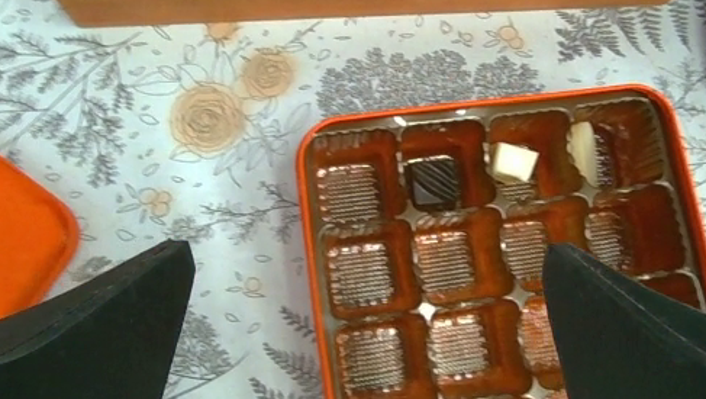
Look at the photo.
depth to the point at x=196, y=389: 310 millimetres
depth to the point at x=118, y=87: 339 millimetres
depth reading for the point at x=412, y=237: 321 millimetres
